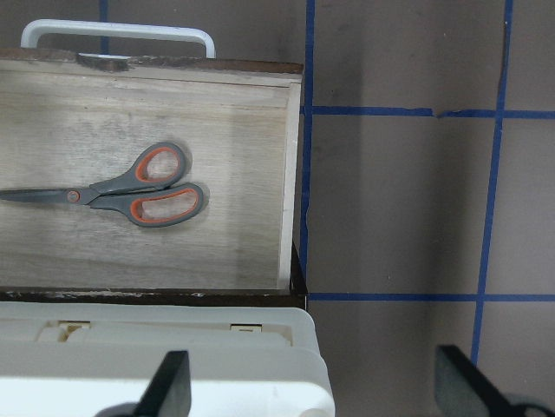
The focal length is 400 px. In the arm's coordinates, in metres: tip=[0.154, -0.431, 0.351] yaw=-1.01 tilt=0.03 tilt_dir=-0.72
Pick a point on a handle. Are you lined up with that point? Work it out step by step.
Handle: pixel (135, 180)
Where the gripper would land: (289, 255)
Error right in the picture ≈ -0.140 m
Error up in the picture ≈ 0.068 m
Picture right, in the arm's axes = (cos(yaw), sin(yaw)) = (cos(-1.01), sin(-1.01)) = (0.532, -0.847)
Picture up, in the arm's axes = (-sin(yaw), cos(yaw)) = (0.847, 0.532)
Move = error right × picture right + error up × picture up = -0.140 × (0.532, -0.847) + 0.068 × (0.847, 0.532) = (-0.017, 0.155) m
Goal = tip + move = (0.154, -0.431) + (-0.017, 0.155) = (0.137, -0.276) m
Distance to move = √((-0.017)² + 0.155²) = 0.156 m
Lined up (within 0.02 m)? 0.156 ≥ 0.02, so no
